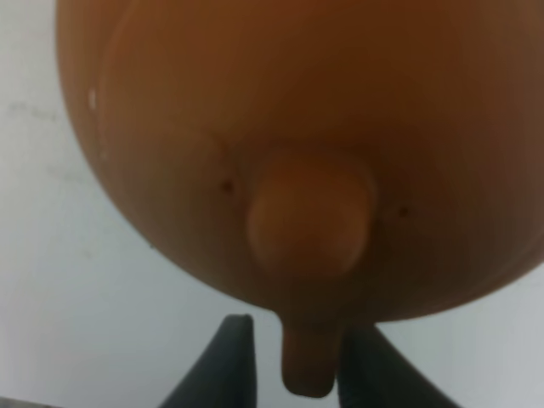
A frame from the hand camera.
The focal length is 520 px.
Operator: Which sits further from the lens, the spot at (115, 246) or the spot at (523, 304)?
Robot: spot at (115, 246)
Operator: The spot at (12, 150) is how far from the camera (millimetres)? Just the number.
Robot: 169
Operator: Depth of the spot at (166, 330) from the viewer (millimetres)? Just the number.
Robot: 210
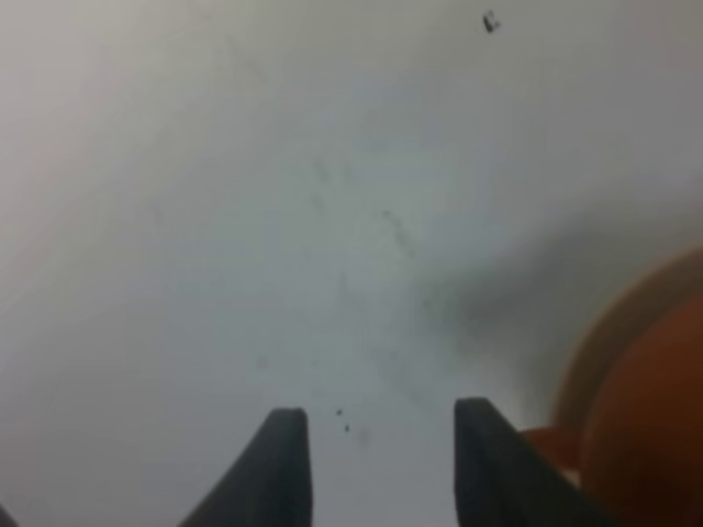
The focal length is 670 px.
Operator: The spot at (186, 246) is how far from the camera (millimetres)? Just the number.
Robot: 203
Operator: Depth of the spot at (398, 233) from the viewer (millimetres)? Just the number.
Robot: 183
